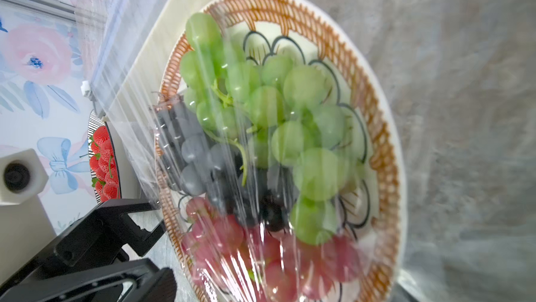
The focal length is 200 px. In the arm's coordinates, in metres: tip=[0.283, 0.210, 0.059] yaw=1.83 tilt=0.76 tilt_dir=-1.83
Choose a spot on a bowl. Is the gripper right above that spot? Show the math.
Bowl: at (278, 23)
Going straight down, the gripper lands at: (324, 239)
Offset right in the image ≈ -0.009 m
Offset up in the image ≈ 0.111 m
Image right, in the arm's axes = (cos(yaw), sin(yaw)) = (cos(1.83), sin(1.83)) = (-0.256, 0.967)
Image up, in the arm's axes = (-sin(yaw), cos(yaw)) = (-0.967, -0.256)
Move = offset right · image right + offset up · image up = -0.009 · (-0.256, 0.967) + 0.111 · (-0.967, -0.256) = (-0.105, -0.037) m
Goal = tip + move = (0.283, 0.210) + (-0.105, -0.037) = (0.178, 0.173) m
Length of the move = √((-0.105)² + (-0.037)²) = 0.111 m
Lined up (within 0.02 m)? 0.111 ≥ 0.02, so no
